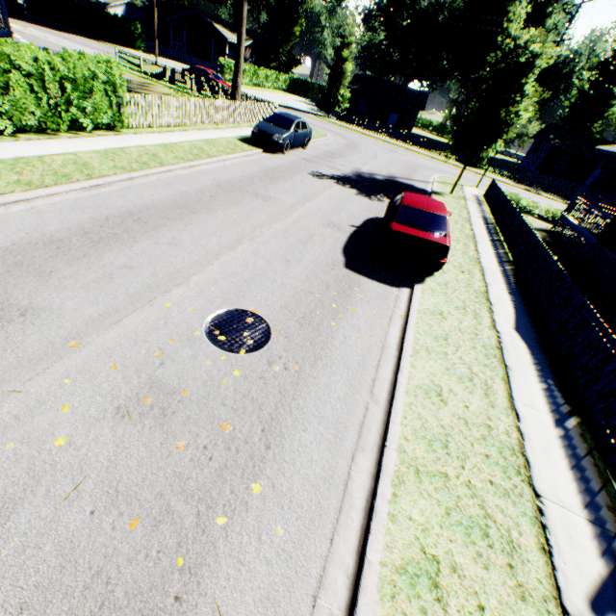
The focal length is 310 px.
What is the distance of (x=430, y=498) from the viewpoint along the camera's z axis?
380 centimetres

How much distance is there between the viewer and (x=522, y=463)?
14.9ft

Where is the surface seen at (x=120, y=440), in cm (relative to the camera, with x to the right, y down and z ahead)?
(-213, 151, 351)

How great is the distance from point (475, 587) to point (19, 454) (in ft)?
16.1

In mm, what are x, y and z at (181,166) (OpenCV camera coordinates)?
(-4472, -5016, 10883)

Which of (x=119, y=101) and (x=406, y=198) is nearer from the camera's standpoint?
(x=406, y=198)

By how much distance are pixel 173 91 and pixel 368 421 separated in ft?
93.1

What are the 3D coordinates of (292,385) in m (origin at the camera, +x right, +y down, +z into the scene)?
(-0.24, 1.19, 4.74)

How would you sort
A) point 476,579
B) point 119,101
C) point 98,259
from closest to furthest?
point 476,579 < point 98,259 < point 119,101

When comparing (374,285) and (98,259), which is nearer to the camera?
(98,259)

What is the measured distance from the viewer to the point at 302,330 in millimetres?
5793

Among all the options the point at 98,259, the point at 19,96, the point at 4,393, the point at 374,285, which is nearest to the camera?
the point at 4,393

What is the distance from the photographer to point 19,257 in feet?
17.7

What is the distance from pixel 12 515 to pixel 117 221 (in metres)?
6.07

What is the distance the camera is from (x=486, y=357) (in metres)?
6.43

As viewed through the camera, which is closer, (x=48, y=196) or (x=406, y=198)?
(x=48, y=196)

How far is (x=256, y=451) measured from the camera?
3.81 metres

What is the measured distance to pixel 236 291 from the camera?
6.21 m

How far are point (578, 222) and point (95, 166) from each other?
21.9 metres

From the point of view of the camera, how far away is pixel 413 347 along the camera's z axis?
606 centimetres

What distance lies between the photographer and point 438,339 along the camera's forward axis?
21.4ft

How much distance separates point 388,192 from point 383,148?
15788 mm

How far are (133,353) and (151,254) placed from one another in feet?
9.12
